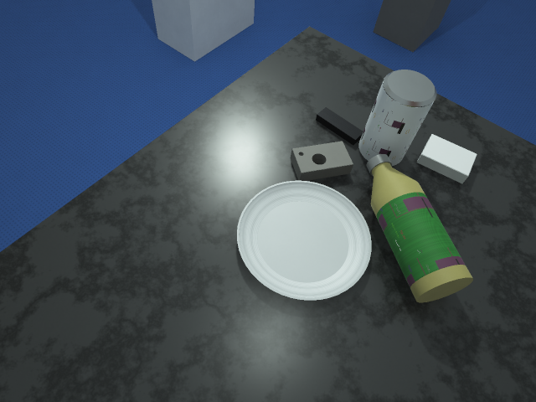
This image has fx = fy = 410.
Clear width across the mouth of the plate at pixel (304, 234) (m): 0.16
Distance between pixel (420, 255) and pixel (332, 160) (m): 0.18
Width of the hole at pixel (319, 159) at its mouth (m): 0.02
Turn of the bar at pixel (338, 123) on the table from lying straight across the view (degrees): 42
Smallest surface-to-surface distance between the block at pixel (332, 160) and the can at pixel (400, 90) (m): 0.03
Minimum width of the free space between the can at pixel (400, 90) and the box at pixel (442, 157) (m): 0.02
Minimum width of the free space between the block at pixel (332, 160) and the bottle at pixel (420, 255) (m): 0.02
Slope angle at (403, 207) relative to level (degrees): 29
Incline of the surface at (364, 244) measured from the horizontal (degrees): 31
